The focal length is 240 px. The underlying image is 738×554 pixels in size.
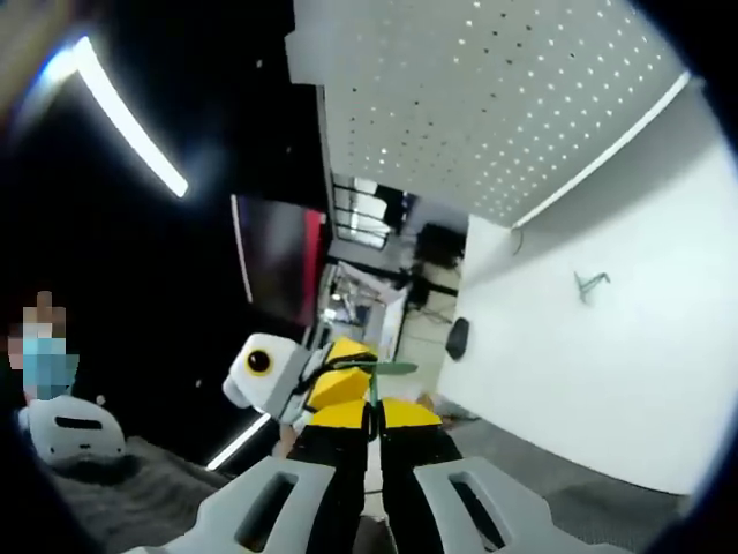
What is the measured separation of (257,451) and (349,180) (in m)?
6.59

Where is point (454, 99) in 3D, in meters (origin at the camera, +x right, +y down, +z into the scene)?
(0.093, -0.213, 0.209)

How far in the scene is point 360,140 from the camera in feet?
1.04

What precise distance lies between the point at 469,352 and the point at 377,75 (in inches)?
20.06

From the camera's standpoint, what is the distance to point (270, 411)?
184 mm

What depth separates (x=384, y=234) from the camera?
5.75 m

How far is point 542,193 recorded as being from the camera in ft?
0.97

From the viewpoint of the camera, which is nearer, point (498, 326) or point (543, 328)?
point (543, 328)

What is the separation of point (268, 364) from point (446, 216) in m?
2.53

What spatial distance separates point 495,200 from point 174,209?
2.53 metres

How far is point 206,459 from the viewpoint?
248.0 cm

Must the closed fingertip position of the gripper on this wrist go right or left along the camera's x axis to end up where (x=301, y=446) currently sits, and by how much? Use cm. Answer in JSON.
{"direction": "left", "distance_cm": 3.4}

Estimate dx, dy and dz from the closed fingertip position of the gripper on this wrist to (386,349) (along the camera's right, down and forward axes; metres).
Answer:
(0.039, 0.189, 0.788)

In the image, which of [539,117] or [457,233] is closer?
[539,117]

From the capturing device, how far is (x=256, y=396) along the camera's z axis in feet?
0.61

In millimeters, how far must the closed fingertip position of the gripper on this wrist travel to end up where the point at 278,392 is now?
124

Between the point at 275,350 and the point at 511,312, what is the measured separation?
0.36 meters

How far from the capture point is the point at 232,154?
82.67 inches

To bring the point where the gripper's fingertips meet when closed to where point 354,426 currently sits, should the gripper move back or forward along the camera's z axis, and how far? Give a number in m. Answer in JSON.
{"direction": "back", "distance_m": 0.048}

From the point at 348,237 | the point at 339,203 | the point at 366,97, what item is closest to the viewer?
the point at 366,97

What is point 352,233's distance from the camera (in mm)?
6161

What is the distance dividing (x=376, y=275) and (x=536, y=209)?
713 mm

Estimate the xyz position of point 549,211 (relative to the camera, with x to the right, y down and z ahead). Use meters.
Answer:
(0.286, -0.120, 0.310)

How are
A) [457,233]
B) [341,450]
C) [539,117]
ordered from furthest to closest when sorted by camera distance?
[457,233] → [539,117] → [341,450]

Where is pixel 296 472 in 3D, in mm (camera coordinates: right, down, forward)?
(-21, 50, 49)

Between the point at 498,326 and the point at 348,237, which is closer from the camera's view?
the point at 498,326

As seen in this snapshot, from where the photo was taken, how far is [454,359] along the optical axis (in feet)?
1.68
